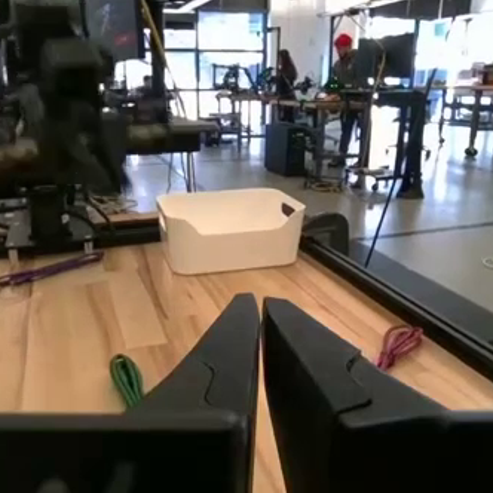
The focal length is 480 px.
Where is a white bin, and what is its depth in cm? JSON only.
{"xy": [245, 216], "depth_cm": 77.1}
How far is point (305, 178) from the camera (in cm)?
472.3
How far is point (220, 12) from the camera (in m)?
5.155
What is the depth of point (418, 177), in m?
4.263
